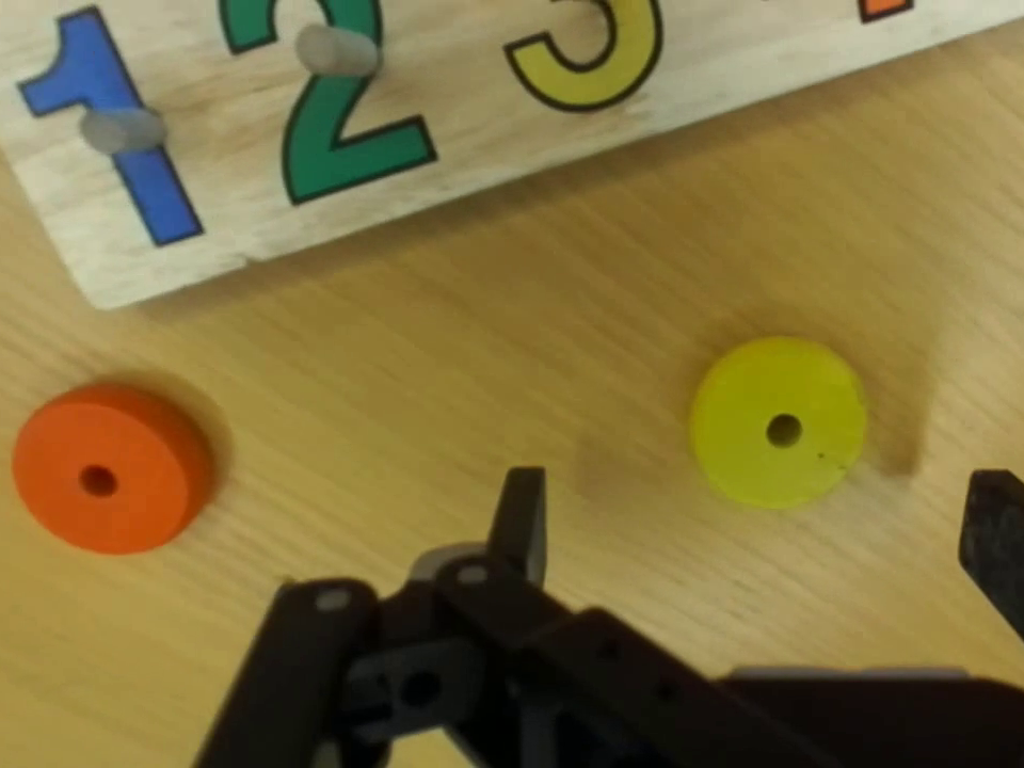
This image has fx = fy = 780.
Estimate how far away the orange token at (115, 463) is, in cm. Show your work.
Physical size ≈ 3.7 cm
Endpoints: (56, 534), (168, 400)
Size in pixels = √((168 - 56)² + (534 - 400)²) = 175 px
Depth = focal length · physical size / size in pixels = 780 · 3.7 / 175 = 16.5 cm
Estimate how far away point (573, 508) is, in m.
0.177
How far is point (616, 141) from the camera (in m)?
0.140
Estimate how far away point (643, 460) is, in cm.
17.4
